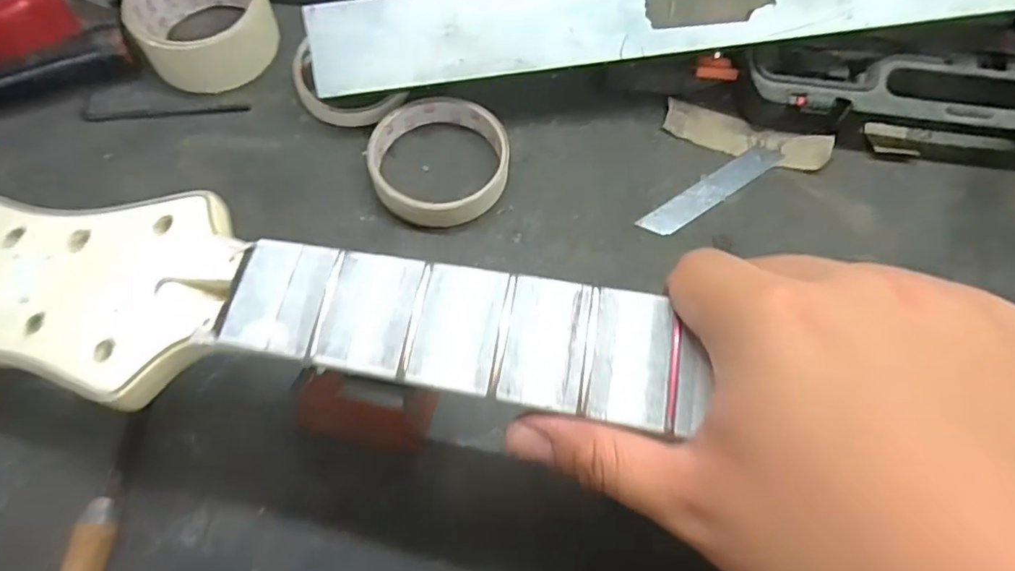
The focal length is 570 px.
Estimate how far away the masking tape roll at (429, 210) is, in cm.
34.7
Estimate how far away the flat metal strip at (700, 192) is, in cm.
34.9
